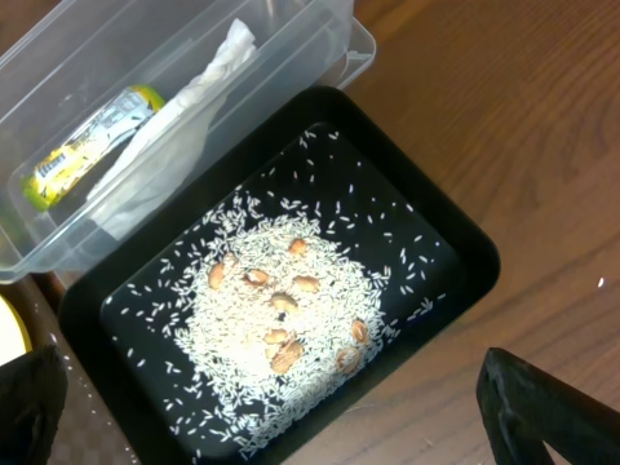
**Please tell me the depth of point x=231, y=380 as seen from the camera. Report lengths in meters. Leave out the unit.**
0.309

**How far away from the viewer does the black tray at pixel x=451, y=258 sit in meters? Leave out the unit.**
0.315

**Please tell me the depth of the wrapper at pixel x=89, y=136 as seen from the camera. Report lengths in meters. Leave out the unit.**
0.322

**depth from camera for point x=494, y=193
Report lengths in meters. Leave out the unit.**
0.325

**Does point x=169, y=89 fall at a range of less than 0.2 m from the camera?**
no

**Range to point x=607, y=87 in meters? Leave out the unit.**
0.333

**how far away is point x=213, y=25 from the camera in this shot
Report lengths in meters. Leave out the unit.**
0.363

